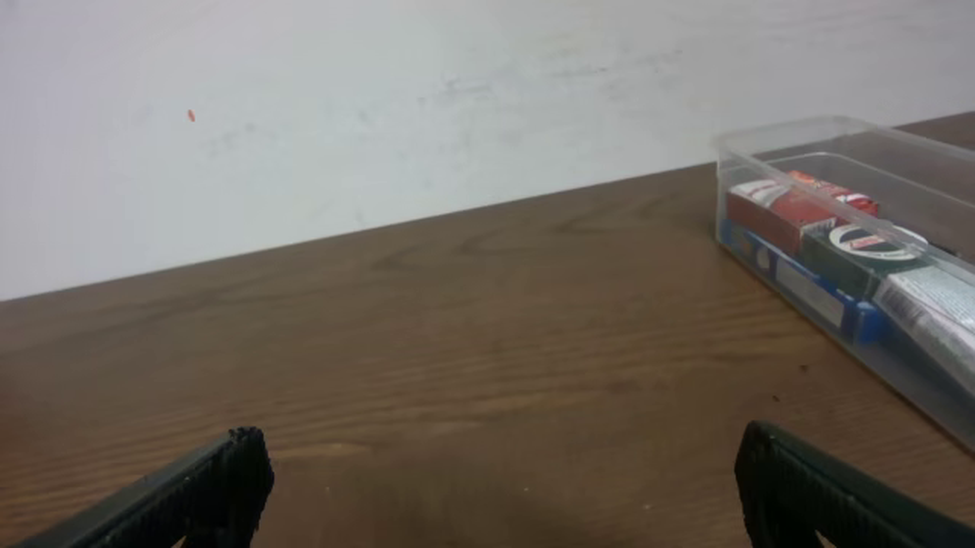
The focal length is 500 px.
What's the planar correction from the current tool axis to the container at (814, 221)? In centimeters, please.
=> 24.2 cm right and 5.4 cm down.
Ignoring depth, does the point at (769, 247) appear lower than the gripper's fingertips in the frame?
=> No.
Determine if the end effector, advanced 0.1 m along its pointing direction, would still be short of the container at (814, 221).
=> Yes.
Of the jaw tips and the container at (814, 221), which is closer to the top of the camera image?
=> The container at (814, 221).
